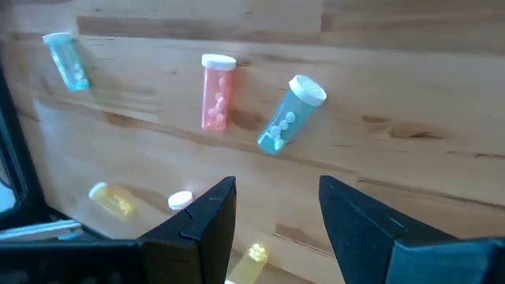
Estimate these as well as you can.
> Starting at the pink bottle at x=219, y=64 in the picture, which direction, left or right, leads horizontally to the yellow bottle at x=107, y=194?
Left
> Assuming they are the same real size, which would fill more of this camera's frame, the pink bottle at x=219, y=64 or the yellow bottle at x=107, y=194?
The pink bottle
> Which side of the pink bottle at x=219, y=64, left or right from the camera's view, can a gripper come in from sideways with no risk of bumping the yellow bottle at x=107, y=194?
Right
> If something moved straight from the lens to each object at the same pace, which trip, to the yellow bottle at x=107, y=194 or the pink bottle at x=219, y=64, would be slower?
The yellow bottle
